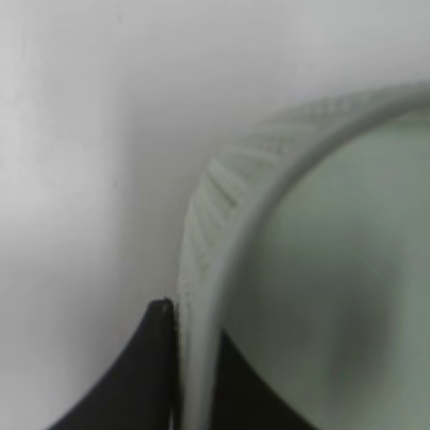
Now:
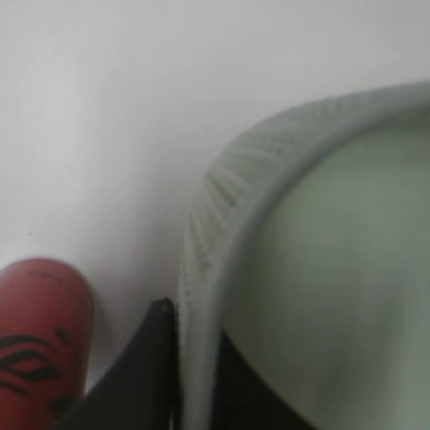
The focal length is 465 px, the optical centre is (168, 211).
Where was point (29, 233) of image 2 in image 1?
out of view
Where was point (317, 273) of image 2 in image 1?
out of view
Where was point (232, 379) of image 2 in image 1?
on the gripper
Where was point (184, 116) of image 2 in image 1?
out of view
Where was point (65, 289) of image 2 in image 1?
out of view
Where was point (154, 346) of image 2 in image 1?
on the gripper
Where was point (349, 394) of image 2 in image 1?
out of view
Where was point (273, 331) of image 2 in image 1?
out of view
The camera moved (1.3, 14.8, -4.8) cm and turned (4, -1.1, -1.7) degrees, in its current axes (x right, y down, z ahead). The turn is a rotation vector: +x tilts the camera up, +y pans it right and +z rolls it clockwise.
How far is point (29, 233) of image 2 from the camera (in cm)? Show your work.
Match in image 1: out of view, so can't triangulate
Estimated depth: about 22.3 cm
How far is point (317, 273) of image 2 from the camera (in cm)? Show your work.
Match in image 1: out of view, so can't triangulate
Estimated depth: about 18.5 cm
